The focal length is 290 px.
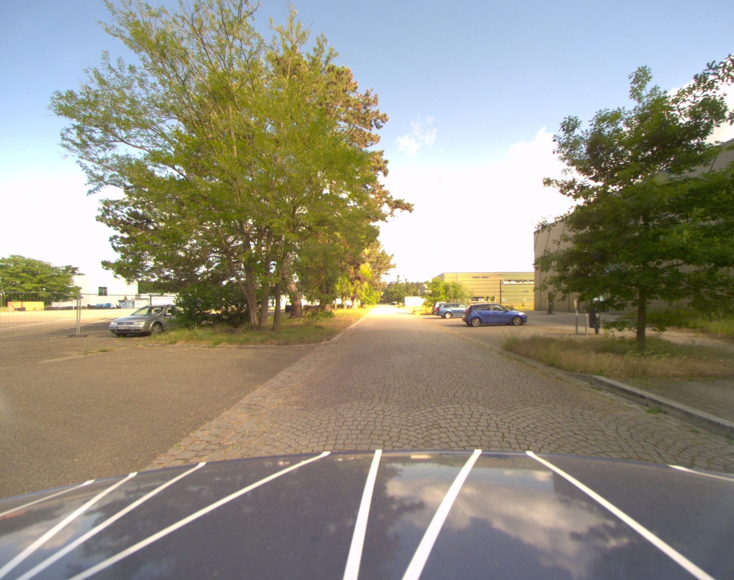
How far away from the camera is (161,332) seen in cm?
1424

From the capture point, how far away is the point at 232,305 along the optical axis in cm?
1311

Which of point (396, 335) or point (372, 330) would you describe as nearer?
point (396, 335)

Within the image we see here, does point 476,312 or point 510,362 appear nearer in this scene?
point 510,362

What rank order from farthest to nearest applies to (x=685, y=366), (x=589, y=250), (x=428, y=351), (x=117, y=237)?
(x=117, y=237), (x=428, y=351), (x=589, y=250), (x=685, y=366)

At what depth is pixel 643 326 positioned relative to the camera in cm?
735

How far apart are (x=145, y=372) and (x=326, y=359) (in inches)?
179

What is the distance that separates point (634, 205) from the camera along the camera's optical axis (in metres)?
6.13

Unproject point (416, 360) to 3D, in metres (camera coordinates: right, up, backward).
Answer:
(1.42, -2.00, -8.15)

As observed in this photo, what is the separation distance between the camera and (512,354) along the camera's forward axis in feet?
29.6

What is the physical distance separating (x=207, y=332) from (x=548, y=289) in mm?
12168

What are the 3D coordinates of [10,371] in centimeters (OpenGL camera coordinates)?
(-915, -211, -788)

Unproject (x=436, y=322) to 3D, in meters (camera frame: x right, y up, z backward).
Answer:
(5.85, -2.76, -24.10)

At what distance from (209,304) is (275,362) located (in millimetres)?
5476

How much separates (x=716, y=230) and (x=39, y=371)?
635 inches

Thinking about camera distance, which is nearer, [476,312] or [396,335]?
[396,335]

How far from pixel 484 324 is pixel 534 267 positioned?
10.9 meters

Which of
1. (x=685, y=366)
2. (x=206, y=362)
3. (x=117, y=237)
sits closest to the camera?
(x=685, y=366)

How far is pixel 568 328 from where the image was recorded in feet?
52.0

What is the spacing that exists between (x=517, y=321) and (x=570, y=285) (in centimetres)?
1141

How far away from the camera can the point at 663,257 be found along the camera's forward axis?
5427 mm

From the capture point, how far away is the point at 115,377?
270 inches

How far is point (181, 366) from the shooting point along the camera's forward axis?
795cm
